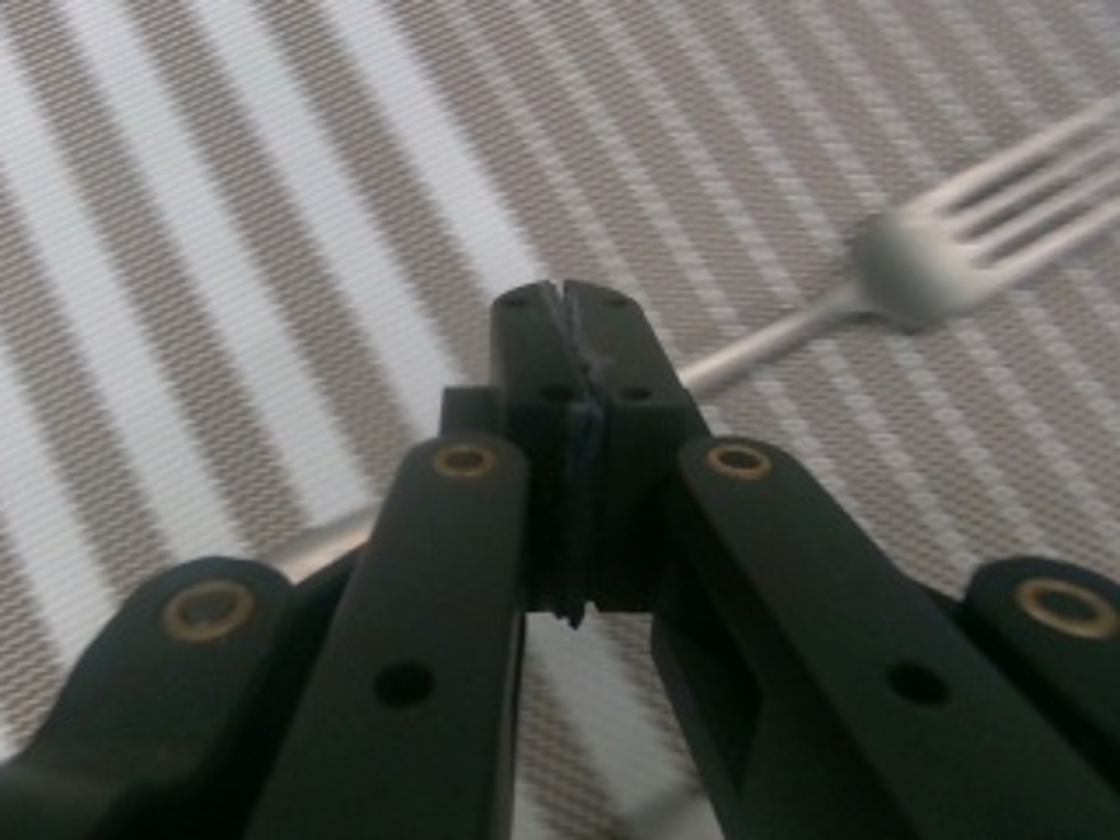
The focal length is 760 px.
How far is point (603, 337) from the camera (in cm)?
9.8
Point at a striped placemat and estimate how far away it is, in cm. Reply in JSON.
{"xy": [85, 264], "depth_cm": 13.2}
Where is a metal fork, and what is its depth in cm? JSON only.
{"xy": [971, 218], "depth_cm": 14.1}
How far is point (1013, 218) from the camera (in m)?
0.14
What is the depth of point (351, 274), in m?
0.13
